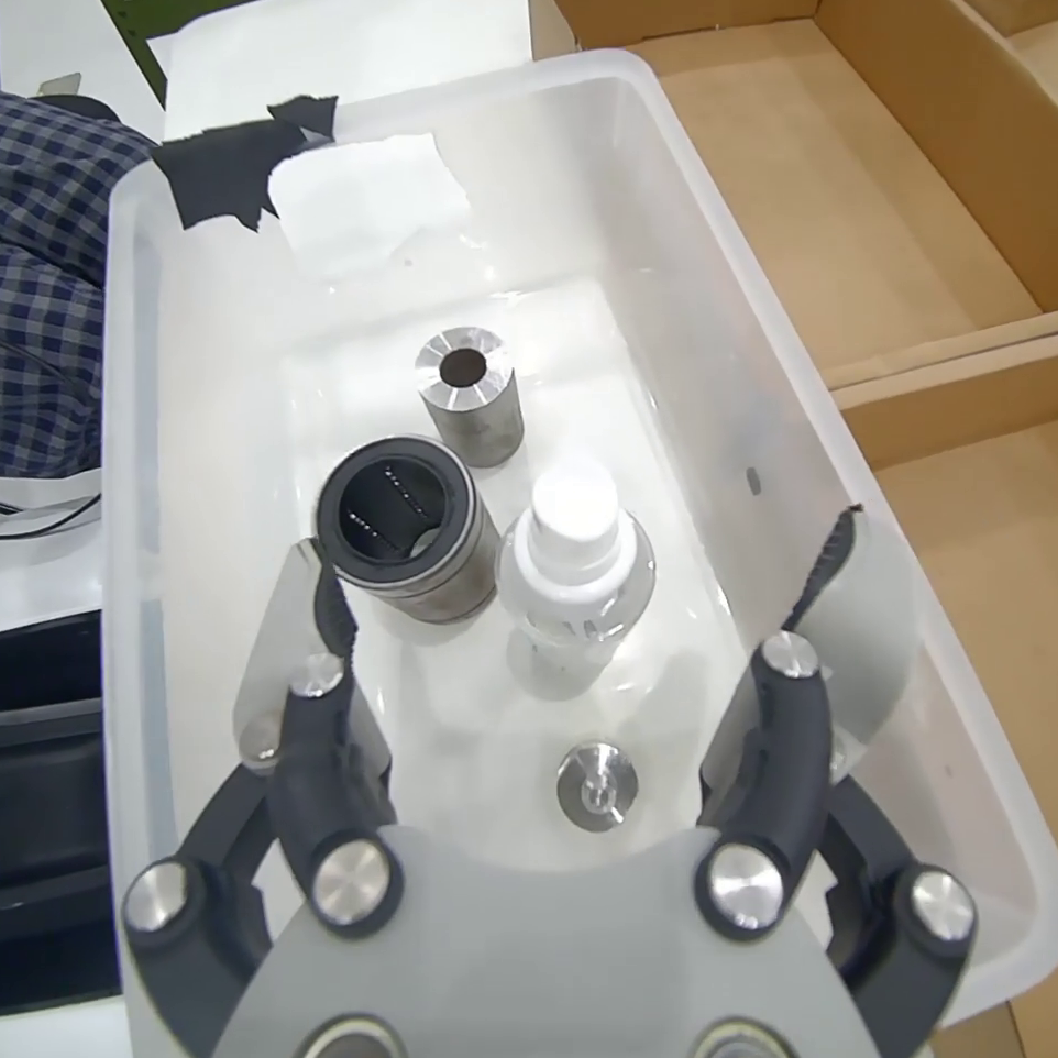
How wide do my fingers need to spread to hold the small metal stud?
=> I'd say 2.4 cm.
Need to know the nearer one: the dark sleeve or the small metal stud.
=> I'd say the small metal stud.
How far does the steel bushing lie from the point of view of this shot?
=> About 19.3 cm from the camera.
